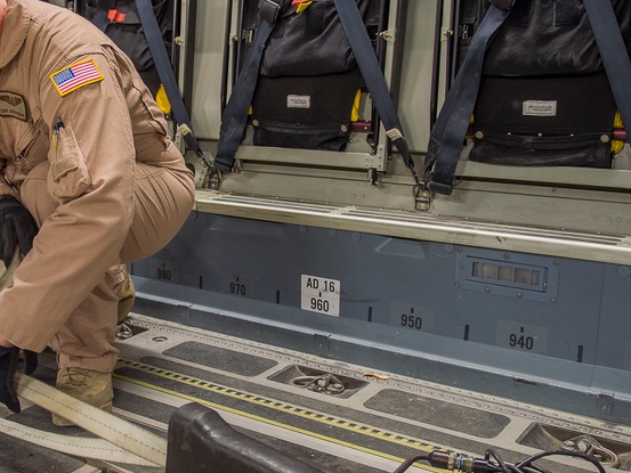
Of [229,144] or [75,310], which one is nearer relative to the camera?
[75,310]

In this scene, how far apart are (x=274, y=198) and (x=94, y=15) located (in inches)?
64.8

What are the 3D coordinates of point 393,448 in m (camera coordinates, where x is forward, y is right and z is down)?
(2.87, 0.27, 0.74)

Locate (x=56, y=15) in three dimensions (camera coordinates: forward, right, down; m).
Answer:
(2.87, -0.91, -0.78)

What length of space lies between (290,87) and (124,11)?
122cm

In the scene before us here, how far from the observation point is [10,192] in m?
3.08

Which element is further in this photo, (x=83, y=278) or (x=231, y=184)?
(x=231, y=184)

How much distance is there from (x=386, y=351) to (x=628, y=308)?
39.2 inches

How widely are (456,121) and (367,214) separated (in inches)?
22.0

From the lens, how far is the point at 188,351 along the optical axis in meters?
3.80

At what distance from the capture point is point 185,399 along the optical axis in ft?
10.6

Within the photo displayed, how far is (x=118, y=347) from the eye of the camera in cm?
380

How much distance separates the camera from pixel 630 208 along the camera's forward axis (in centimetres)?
354

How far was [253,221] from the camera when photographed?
155 inches

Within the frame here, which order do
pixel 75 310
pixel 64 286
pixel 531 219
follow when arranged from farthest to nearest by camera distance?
pixel 531 219, pixel 75 310, pixel 64 286

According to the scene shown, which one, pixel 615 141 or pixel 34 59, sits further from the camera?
pixel 615 141

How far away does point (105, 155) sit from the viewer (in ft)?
8.23

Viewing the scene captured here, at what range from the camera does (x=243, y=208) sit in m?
3.93

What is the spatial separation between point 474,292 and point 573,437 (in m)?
0.69

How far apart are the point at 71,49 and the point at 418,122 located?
1.82 meters

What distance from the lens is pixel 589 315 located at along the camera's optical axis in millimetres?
3231

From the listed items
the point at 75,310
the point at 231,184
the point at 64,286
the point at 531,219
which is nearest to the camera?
the point at 64,286

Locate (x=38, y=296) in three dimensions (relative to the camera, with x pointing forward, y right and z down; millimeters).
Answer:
(2464, -852, 185)
